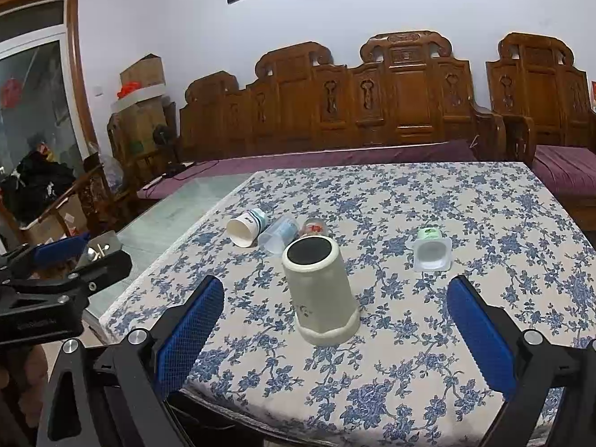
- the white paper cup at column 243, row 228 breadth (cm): 6.2
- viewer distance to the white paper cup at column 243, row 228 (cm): 57.3
